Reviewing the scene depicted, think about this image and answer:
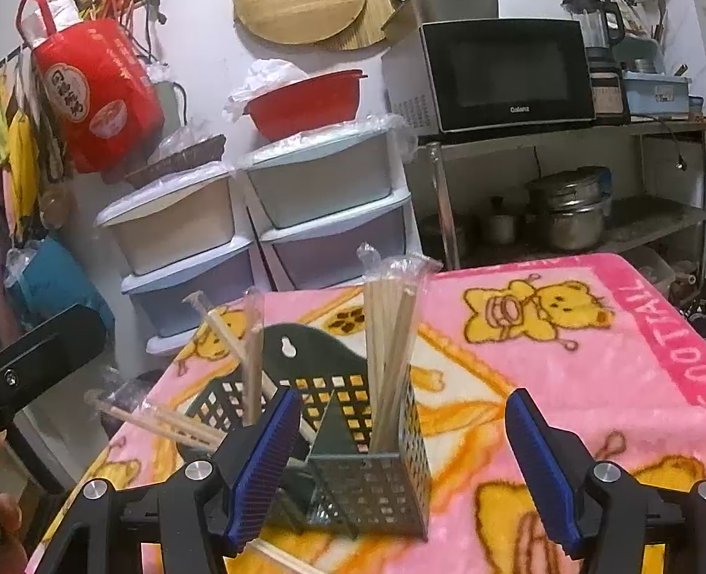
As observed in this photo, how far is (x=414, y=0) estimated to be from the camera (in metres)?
0.680

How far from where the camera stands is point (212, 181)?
2.417ft

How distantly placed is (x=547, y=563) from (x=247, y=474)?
0.239m

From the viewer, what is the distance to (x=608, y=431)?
258 millimetres

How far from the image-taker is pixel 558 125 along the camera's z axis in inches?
29.77

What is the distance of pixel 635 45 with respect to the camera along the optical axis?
0.857m

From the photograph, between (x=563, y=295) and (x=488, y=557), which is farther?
(x=563, y=295)

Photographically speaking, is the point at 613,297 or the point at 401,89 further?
the point at 401,89

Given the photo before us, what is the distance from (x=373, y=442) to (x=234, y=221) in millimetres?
696

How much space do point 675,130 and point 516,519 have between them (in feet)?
4.288

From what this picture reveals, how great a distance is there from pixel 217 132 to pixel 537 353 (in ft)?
2.620

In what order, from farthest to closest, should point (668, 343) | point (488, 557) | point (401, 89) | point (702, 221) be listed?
point (702, 221) > point (401, 89) > point (668, 343) > point (488, 557)

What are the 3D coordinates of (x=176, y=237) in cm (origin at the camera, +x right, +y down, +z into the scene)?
(-39.4, -10.9, 77.7)

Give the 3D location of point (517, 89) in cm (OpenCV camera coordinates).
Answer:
(34.8, -44.2, 70.5)

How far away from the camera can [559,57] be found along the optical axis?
2.167 feet

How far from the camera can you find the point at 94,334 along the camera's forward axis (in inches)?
4.18

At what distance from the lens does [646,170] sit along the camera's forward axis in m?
1.243

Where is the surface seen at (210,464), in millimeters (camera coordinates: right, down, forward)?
(-35, 41, 79)

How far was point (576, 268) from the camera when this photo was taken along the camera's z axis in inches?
22.21

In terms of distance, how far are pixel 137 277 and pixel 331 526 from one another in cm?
75.0

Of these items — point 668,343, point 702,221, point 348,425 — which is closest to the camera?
point 348,425

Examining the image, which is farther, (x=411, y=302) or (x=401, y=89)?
(x=401, y=89)

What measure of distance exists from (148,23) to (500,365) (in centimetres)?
126.2
